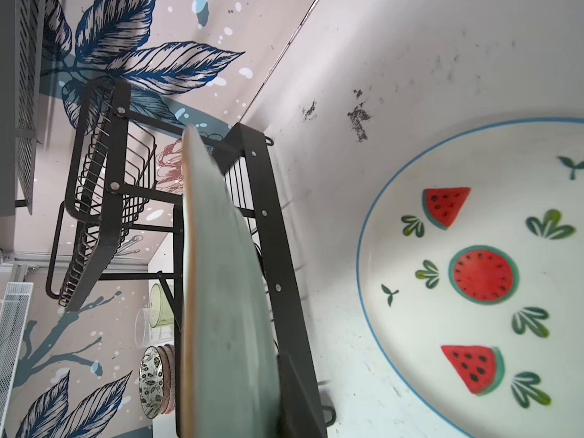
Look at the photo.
(1) Point (400, 222) is how far from the camera? (in centimetres) Just the number.
Solution: 26.5
(2) Distance to point (238, 85) exceeds distance to point (429, 222) by how much? (in centimetres) Just the number.
Solution: 28.3
(3) Point (400, 222) from point (404, 251), distance? (in centimetres) Just the number.
Solution: 2.4
(4) Along the viewing direction, how far away is point (404, 251)? (in centimetres) Just the number.
Solution: 26.2
(5) how far apart point (487, 362) and point (238, 85)
(in centimetres) Just the number.
Solution: 53.2
(6) distance from camera to point (487, 362)? (in centimetres) Just the number.
Solution: 21.7
